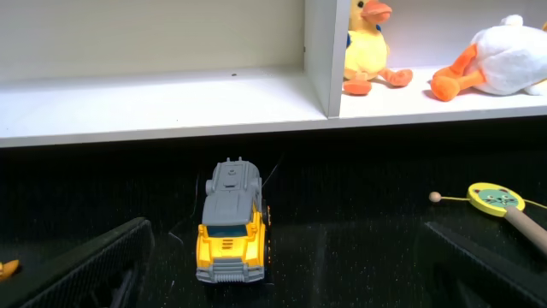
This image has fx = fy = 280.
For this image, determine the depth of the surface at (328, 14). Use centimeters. 27.1 cm
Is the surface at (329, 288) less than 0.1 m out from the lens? no
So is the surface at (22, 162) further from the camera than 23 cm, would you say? yes
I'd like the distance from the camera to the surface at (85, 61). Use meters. 0.439 m
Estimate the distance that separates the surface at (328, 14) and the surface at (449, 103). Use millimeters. 172 mm
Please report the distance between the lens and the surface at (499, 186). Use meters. 0.330 m
